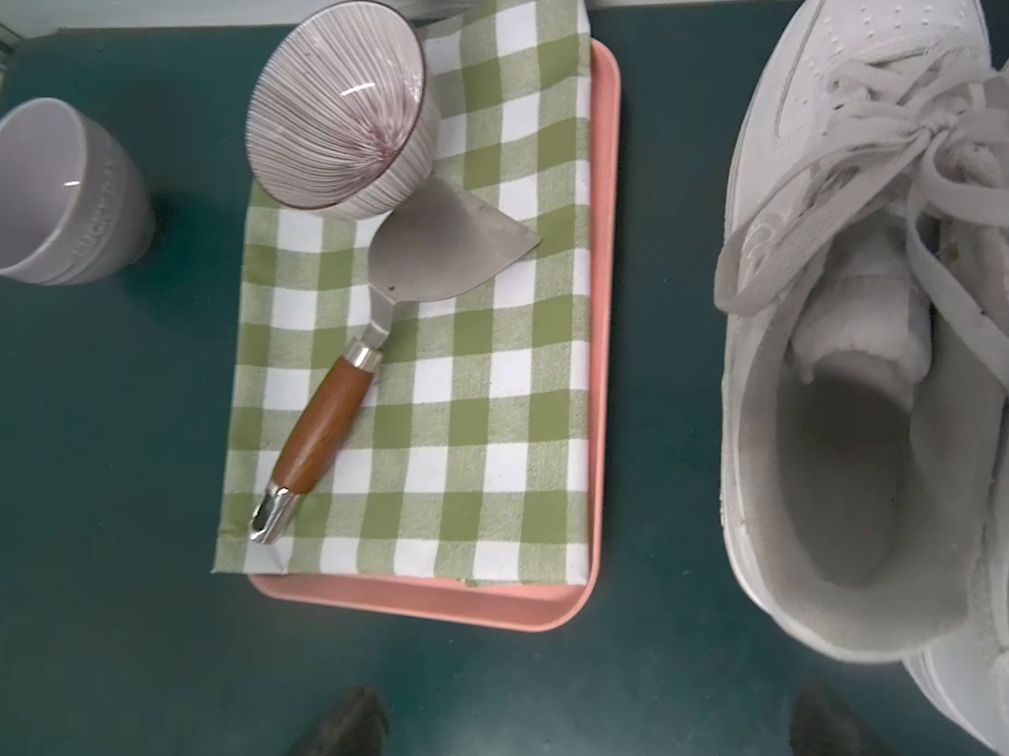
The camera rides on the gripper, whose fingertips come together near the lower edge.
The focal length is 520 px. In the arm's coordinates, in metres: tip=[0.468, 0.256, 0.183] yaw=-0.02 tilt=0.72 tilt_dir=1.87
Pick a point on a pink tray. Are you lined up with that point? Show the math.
Pink tray: at (524, 607)
Spot straight below the gripper: (665, 613)
Gap right in the image ≈ -0.070 m
Gap up in the image ≈ 0.001 m
Image right, in the arm's axes = (cos(yaw), sin(yaw)) = (cos(-0.02), sin(-0.02)) = (1.000, -0.020)
Image up, in the arm's axes = (-sin(yaw), cos(yaw)) = (0.020, 1.000)
Move = gap right * image right + gap up * image up = -0.070 * (1.000, -0.020) + 0.001 * (0.020, 1.000) = (-0.070, 0.002) m
New position = tip + move = (0.468, 0.256) + (-0.070, 0.002) = (0.398, 0.258) m
Length of the move = sqrt((-0.070)^2 + 0.002^2) = 0.070 m
Lined up (within 0.02 m)? 0.070 >= 0.02, so no
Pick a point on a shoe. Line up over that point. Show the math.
Shoe: at (875, 220)
Spot straight below the gripper: (665, 613)
Gap right in the image ≈ 0.080 m
Gap up in the image ≈ 0.124 m
Image right, in the arm's axes = (cos(yaw), sin(yaw)) = (cos(-0.02), sin(-0.02)) = (1.000, -0.020)
Image up, in the arm's axes = (-sin(yaw), cos(yaw)) = (0.020, 1.000)
Move = gap right * image right + gap up * image up = 0.080 * (1.000, -0.020) + 0.124 * (0.020, 1.000) = (0.082, 0.122) m
New position = tip + move = (0.468, 0.256) + (0.082, 0.122) = (0.550, 0.378) m
Length of the move = sqrt(0.082^2 + 0.122^2) = 0.147 m
Already lined up (within 0.02 m)? 0.147 >= 0.02, so no
